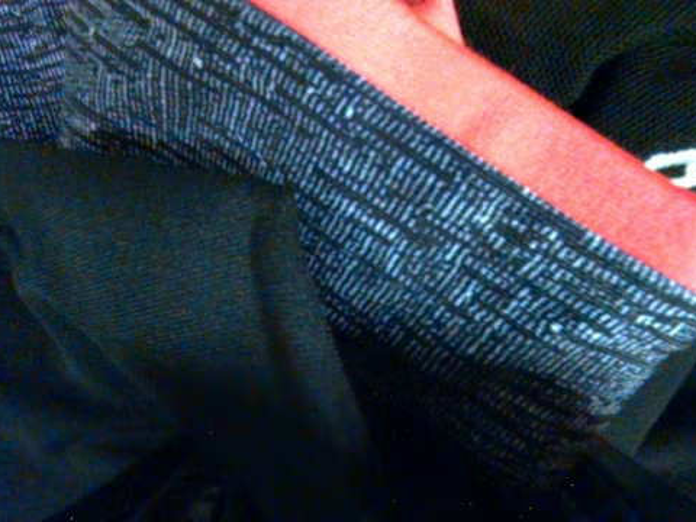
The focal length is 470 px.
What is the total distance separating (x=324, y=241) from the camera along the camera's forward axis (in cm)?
6.9

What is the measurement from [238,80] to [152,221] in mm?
23

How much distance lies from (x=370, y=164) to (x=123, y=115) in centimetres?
4.1

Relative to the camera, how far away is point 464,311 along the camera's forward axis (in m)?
0.066

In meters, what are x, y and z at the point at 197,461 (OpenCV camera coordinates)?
(-0.023, 0.031, 0.074)

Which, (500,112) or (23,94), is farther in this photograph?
(23,94)

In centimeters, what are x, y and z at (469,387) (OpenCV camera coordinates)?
(1.8, 1.9, 7.0)

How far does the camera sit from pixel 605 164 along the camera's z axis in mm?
58

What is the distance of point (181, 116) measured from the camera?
7.1cm

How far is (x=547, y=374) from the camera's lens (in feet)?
0.213

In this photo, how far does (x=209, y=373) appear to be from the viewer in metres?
0.070

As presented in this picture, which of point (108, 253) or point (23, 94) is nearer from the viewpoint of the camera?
point (108, 253)

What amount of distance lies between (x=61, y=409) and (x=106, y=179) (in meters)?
0.045

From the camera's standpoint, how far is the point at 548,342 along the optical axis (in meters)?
0.063

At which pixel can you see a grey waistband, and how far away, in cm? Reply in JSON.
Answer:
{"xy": [405, 248], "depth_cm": 6.5}

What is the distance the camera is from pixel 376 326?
72 mm
